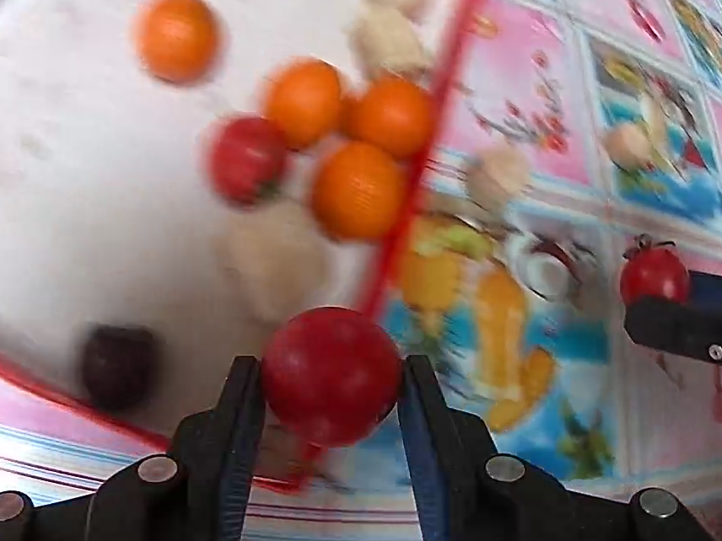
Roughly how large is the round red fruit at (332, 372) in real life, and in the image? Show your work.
Actual span: about 3.1 cm
Opposite edges: (280, 421), (380, 328)
Span in the image = sqrt((380 - 280)^2 + (421 - 328)^2) = 137 px
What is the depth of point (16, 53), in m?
0.18
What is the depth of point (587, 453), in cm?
19.8
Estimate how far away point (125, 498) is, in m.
0.07
